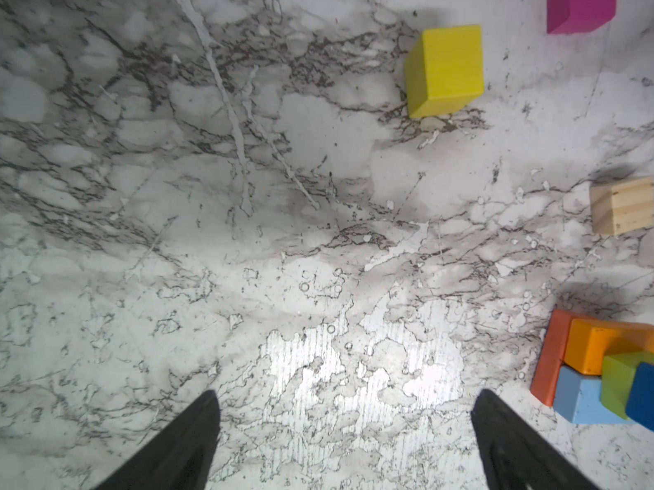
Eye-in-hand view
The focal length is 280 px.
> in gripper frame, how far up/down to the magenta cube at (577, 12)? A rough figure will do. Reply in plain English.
Move the gripper 0.13 m up.
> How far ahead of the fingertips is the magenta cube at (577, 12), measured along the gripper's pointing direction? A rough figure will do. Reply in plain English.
0.13 m.
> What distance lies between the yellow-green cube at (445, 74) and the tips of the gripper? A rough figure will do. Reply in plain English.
Approximately 0.15 m.
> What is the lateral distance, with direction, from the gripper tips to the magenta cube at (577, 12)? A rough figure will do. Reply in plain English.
Maybe 0.13 m right.
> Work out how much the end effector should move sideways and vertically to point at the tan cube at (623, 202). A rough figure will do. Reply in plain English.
You'd go 0.18 m right and 0.04 m up.
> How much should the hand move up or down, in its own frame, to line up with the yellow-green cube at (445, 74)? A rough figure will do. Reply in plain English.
It's 0.10 m up in the gripper's frame.
